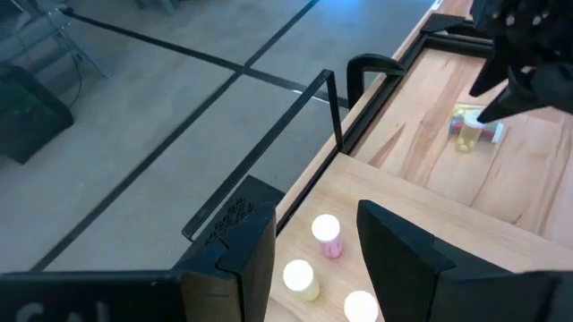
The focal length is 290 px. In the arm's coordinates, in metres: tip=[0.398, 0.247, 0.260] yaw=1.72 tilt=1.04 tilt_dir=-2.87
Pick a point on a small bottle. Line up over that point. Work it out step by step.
Small bottle: at (472, 128)
Spot straight below the gripper: (344, 309)
Offset right in the picture ≈ 0.183 m
Offset up in the picture ≈ 0.212 m
Picture right, in the arm's axes = (cos(yaw), sin(yaw)) = (cos(1.72), sin(1.72)) = (-0.149, 0.989)
Picture up, in the arm's axes = (-sin(yaw), cos(yaw)) = (-0.989, -0.149)
Move = offset right * picture right + offset up * picture up = 0.183 * (-0.149, 0.989) + 0.212 * (-0.989, -0.149) = (-0.237, 0.149) m
New position = tip + move = (0.398, 0.247) + (-0.237, 0.149) = (0.161, 0.396) m
Length of the move = sqrt((-0.237)^2 + 0.149^2) = 0.280 m
Lined up already (within 0.02 m)? 0.280 >= 0.02, so no
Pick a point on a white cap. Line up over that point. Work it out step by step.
White cap: at (325, 224)
Spot straight below the gripper: (344, 309)
Offset right in the picture ≈ -0.009 m
Offset up in the picture ≈ 0.073 m
Picture right, in the arm's axes = (cos(yaw), sin(yaw)) = (cos(1.72), sin(1.72)) = (-0.149, 0.989)
Picture up, in the arm's axes = (-sin(yaw), cos(yaw)) = (-0.989, -0.149)
Move = offset right * picture right + offset up * picture up = -0.009 * (-0.149, 0.989) + 0.073 * (-0.989, -0.149) = (-0.071, -0.020) m
New position = tip + move = (0.398, 0.247) + (-0.071, -0.020) = (0.327, 0.227) m
Length of the move = sqrt((-0.071)^2 + (-0.020)^2) = 0.074 m
Lined up already (within 0.02 m)? 0.074 >= 0.02, so no
